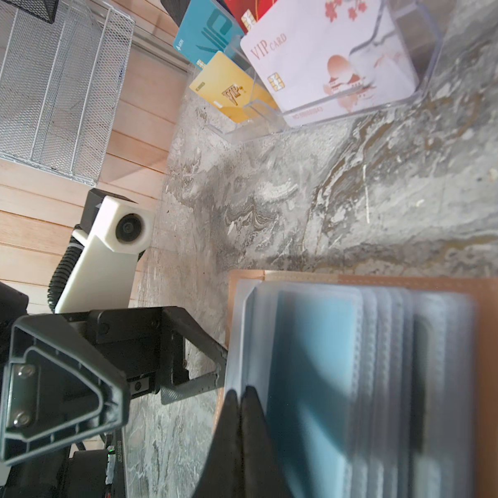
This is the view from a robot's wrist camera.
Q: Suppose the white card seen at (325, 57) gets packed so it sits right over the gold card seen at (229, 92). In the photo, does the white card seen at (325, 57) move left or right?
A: left
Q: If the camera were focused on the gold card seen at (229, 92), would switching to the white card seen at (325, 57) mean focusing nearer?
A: yes
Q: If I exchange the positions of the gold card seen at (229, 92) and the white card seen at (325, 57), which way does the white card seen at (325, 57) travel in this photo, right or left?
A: left
